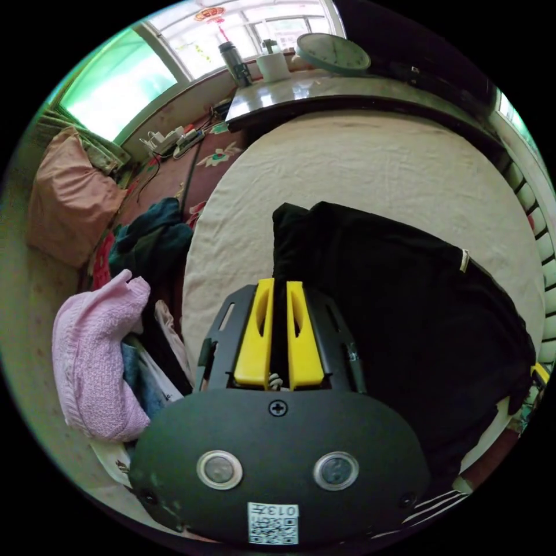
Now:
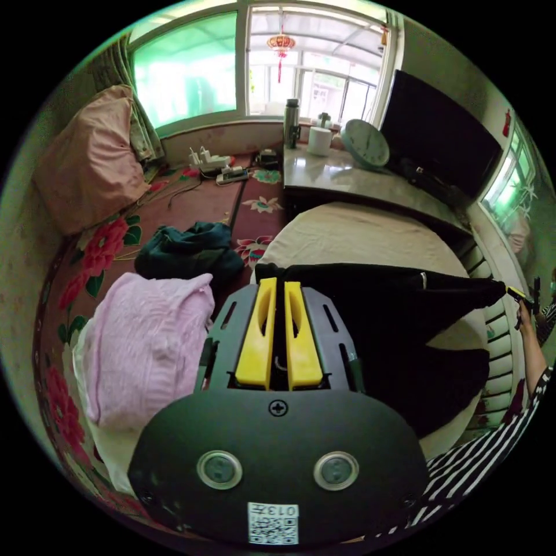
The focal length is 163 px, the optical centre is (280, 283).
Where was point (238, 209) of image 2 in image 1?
[193, 174]
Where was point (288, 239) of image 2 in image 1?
[231, 182]
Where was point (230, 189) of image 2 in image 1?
[186, 157]
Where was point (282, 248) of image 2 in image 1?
[223, 197]
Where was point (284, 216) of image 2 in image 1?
hidden
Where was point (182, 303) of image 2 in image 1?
[82, 319]
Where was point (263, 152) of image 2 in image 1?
[217, 104]
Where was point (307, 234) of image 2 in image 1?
[258, 164]
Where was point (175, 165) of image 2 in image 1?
[144, 160]
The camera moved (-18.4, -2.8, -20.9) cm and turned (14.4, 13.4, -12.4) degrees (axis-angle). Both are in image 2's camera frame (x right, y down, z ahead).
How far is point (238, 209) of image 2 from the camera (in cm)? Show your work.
In image 1: (193, 174)
Lens distortion: too large to triangulate
Depth ≈ 75.1 cm
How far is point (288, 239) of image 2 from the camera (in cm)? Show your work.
In image 1: (231, 182)
Lens distortion: too large to triangulate
Depth ≈ 57.5 cm
